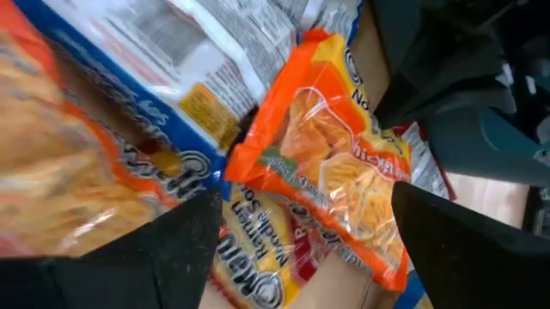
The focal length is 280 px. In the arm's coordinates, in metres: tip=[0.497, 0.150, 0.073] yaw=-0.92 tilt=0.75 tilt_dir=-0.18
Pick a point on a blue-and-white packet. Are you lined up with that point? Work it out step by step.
Blue-and-white packet: at (164, 78)
Going straight down, the gripper lands at: (244, 198)
Offset right in the picture ≈ -0.049 m
Offset up in the picture ≈ 0.048 m
Picture right, in the arm's axes = (cos(yaw), sin(yaw)) = (cos(-0.92), sin(-0.92)) = (0.606, -0.796)
Picture up, in the arm's axes = (-sin(yaw), cos(yaw)) = (0.796, 0.606)
Move = offset right × picture right + offset up × picture up = -0.049 × (0.606, -0.796) + 0.048 × (0.796, 0.606) = (0.009, 0.068) m
Goal = tip + move = (0.497, 0.150) + (0.009, 0.068) = (0.506, 0.218) m
Length of the move = √(0.009² + 0.068²) = 0.069 m
Lined up (within 0.02 m)? 0.069 ≥ 0.02, so no
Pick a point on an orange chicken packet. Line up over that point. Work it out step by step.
Orange chicken packet: at (331, 184)
Going straight down, the gripper lands at: (244, 198)
Offset right in the picture ≈ 0.031 m
Offset up in the picture ≈ 0.008 m
Picture right, in the arm's axes = (cos(yaw), sin(yaw)) = (cos(-0.92), sin(-0.92)) = (0.606, -0.796)
Picture up, in the arm's axes = (-sin(yaw), cos(yaw)) = (0.796, 0.606)
Move = offset right × picture right + offset up × picture up = 0.031 × (0.606, -0.796) + 0.008 × (0.796, 0.606) = (0.025, -0.020) m
Goal = tip + move = (0.497, 0.150) + (0.025, -0.020) = (0.522, 0.130) m
Length of the move = √(0.025² + (-0.020)²) = 0.032 m
Lined up before the move (within 0.02 m)? 0.032 ≥ 0.02, so no
